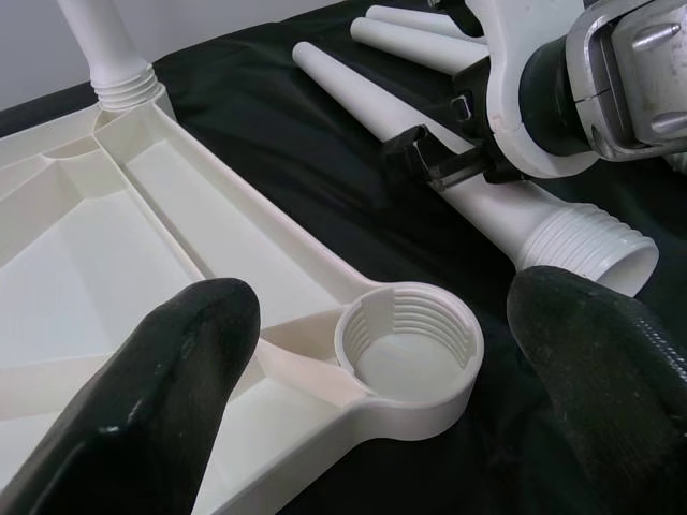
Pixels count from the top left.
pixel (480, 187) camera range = 245 millimeters.
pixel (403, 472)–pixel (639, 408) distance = 143 millimeters.
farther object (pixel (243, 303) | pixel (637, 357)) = Pixel (243, 303).
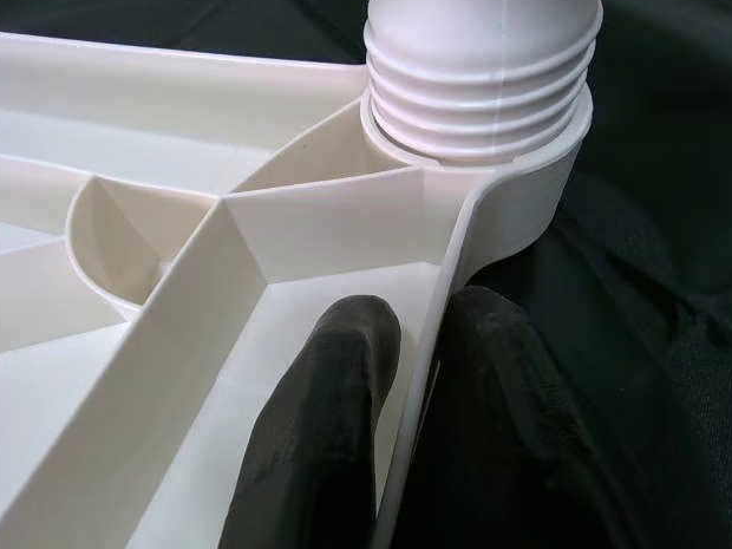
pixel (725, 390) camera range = 107 millimeters.
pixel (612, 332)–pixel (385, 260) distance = 62 millimeters.
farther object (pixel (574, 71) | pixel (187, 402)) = Pixel (187, 402).
